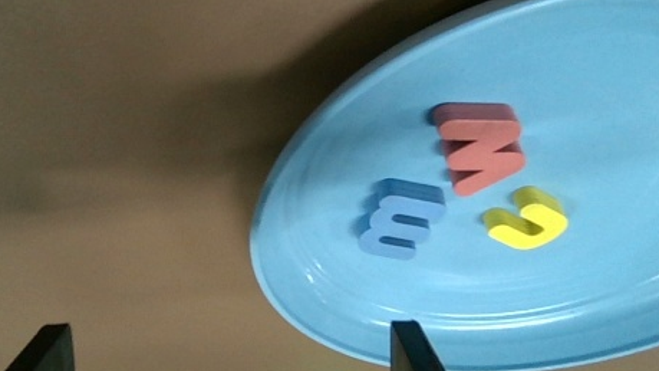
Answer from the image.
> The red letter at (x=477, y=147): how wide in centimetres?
2.4
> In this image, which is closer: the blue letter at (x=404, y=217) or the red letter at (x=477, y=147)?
red letter
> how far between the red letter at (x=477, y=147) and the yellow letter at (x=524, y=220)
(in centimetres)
5.0
